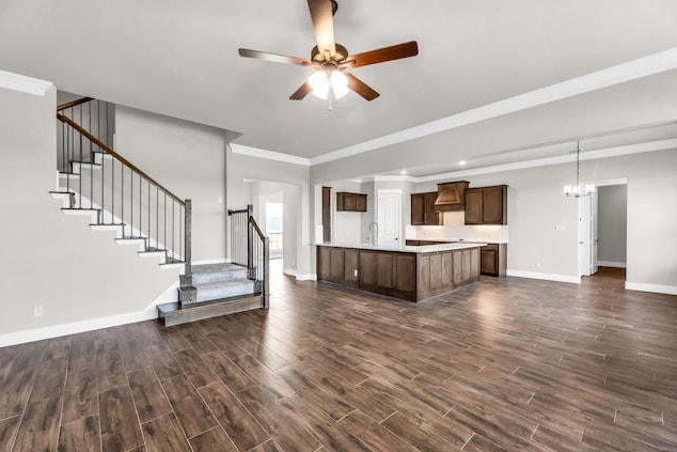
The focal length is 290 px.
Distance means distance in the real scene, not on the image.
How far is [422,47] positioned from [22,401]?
14.5ft

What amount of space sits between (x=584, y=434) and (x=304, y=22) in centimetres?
360

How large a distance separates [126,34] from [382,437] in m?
3.80

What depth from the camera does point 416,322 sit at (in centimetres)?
403

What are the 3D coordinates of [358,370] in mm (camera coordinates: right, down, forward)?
(186, 1358, 2705)

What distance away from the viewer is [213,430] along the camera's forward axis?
75.1 inches

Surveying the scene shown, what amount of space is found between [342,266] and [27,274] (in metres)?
4.83

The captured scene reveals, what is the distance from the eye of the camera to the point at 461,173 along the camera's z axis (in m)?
8.35

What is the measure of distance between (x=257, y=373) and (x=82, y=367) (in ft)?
5.63

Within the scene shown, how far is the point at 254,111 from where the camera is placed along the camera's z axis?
13.8 ft

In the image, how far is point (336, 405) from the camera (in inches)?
85.7

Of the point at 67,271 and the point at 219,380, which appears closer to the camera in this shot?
the point at 219,380

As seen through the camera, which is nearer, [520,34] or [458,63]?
[520,34]

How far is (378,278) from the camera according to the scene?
5.65 meters

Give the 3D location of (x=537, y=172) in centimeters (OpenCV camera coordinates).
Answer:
(491, -131, 710)

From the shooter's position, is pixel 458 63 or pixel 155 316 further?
pixel 155 316

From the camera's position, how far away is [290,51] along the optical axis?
279 cm

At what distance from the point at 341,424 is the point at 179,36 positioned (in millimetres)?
3419

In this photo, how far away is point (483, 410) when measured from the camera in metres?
2.11

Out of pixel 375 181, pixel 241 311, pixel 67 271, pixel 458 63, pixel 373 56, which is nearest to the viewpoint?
pixel 373 56

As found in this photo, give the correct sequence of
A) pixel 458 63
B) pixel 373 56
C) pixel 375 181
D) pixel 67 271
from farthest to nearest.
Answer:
1. pixel 375 181
2. pixel 67 271
3. pixel 458 63
4. pixel 373 56

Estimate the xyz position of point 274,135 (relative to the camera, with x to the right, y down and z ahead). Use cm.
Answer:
(-116, -165, 525)

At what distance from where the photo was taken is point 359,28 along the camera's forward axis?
242 centimetres
